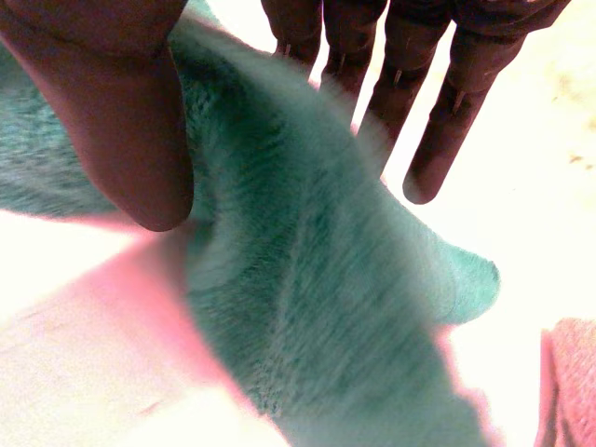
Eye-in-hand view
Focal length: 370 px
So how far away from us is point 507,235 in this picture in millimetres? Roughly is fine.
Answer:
464
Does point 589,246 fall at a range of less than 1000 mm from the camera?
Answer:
yes
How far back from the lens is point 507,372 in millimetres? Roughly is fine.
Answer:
258
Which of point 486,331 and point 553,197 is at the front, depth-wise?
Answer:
point 486,331
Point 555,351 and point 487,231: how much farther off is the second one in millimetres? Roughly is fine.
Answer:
137
